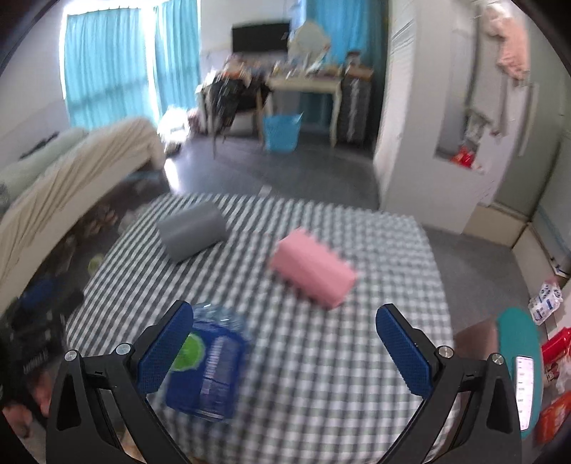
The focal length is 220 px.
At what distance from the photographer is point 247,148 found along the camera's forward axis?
201.6 cm

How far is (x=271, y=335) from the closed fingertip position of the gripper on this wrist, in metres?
0.134

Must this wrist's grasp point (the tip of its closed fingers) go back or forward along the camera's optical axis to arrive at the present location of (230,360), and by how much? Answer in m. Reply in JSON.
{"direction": "forward", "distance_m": 0.035}

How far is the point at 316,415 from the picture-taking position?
0.170 metres

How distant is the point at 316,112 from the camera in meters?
2.229

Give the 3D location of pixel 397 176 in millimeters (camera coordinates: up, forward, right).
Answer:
(336, 1033, 598)

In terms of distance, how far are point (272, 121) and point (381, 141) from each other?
0.942 m

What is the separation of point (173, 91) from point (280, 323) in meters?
3.737

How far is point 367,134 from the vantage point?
2.002 m

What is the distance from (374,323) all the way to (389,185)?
1.035 metres

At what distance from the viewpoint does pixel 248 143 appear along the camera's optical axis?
83.63 inches

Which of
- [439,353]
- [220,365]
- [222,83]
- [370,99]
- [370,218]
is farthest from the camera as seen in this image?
[370,99]

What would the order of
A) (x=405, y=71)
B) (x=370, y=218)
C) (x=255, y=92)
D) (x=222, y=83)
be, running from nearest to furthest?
1. (x=370, y=218)
2. (x=405, y=71)
3. (x=222, y=83)
4. (x=255, y=92)

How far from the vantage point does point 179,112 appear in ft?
7.472

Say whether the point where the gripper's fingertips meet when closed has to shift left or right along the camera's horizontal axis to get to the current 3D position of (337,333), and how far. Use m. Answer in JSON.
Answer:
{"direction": "right", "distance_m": 0.061}

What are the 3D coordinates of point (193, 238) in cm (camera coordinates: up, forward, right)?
(0.2, 29.7, -13.2)

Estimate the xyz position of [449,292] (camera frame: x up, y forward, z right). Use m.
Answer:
(-0.256, 0.834, 0.799)

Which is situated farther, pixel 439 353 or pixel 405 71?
pixel 405 71

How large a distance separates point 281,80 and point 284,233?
2.077 meters

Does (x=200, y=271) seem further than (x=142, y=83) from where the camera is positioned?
No

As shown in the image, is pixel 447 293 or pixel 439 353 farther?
pixel 447 293

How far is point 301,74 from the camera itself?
1729mm

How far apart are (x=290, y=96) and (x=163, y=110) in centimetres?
219.3

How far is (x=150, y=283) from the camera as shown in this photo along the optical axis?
284mm

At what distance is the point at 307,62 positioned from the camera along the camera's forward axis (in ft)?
5.944

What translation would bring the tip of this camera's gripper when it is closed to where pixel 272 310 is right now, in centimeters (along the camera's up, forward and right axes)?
(-5.1, 13.5, -1.7)

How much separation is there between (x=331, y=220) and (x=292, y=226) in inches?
2.72
